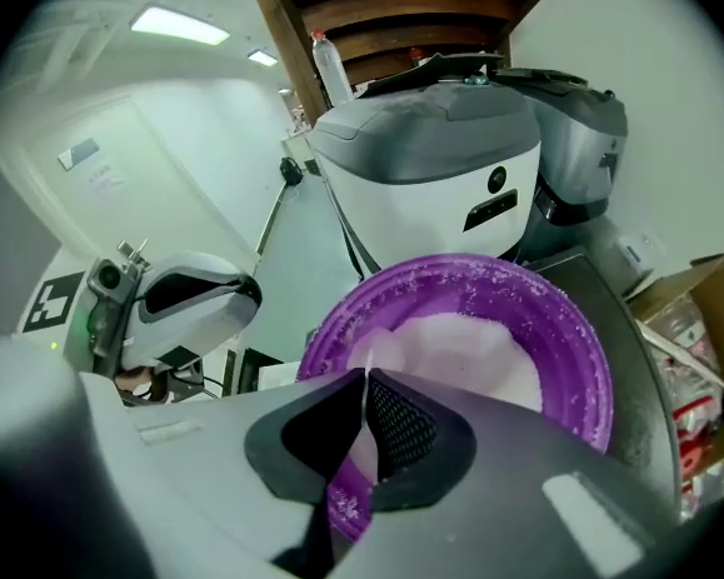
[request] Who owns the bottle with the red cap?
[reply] I can't tell from the photo who owns the bottle.
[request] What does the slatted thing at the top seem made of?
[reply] It seems to be made of brown wood.
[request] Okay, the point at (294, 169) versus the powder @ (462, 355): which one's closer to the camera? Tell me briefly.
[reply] The nearer one is the powder @ (462, 355).
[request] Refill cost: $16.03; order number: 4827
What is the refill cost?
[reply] The refill cost is $16.03.
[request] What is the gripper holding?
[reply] It seems to be holding a pale, scoop-like object by a thin handle.
